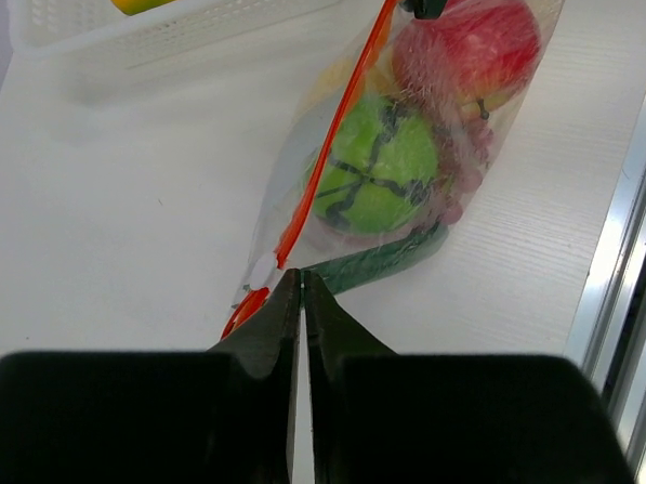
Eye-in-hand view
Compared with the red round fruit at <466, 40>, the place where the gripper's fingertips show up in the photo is lower.
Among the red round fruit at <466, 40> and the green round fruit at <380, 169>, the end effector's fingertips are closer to the green round fruit.
